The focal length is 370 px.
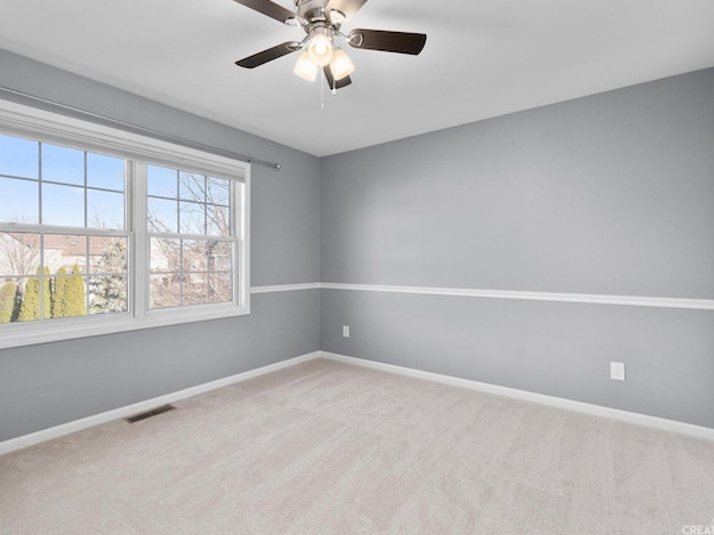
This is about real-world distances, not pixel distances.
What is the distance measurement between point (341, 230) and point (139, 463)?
3.00m

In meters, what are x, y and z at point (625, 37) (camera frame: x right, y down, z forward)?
(1.57, -1.35, 2.18)

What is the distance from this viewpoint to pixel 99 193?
9.30ft

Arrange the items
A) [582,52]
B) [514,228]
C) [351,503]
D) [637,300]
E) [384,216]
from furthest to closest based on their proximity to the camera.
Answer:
1. [384,216]
2. [514,228]
3. [637,300]
4. [582,52]
5. [351,503]

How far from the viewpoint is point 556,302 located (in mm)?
3120

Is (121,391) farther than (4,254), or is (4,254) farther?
(121,391)

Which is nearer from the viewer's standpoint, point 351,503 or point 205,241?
point 351,503

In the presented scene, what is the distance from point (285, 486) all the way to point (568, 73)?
319 centimetres

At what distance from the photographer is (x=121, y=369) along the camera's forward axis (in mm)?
2888

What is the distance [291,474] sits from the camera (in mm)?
2132

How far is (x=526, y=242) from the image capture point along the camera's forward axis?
10.7 ft

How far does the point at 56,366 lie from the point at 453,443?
107 inches

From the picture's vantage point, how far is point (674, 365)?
8.71 feet

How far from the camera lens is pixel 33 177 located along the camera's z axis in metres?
2.51

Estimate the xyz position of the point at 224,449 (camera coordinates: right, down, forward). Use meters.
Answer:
(-0.85, 1.17, 2.41)

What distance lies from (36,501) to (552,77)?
400cm

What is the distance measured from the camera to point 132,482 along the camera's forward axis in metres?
2.05

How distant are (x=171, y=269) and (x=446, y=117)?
9.32ft

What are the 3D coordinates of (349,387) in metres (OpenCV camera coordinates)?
(-0.07, 1.14, 3.55)

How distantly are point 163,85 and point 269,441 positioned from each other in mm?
2707

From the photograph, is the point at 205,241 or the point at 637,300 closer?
the point at 637,300

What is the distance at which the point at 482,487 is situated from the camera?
2013 mm

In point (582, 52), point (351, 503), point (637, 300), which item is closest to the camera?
point (351, 503)
